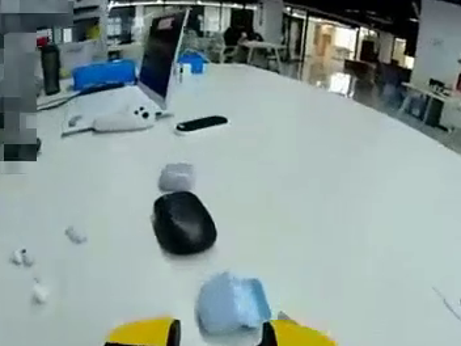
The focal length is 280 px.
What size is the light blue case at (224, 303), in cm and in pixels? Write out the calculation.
Actual span ≈ 5.7 cm
Edges: (195, 310), (265, 295)
Span in pixels = sqrt((265 - 195)^2 + (310 - 295)^2) = 72 px
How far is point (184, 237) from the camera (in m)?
0.262
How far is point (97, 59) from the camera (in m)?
1.813
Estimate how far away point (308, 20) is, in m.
5.443
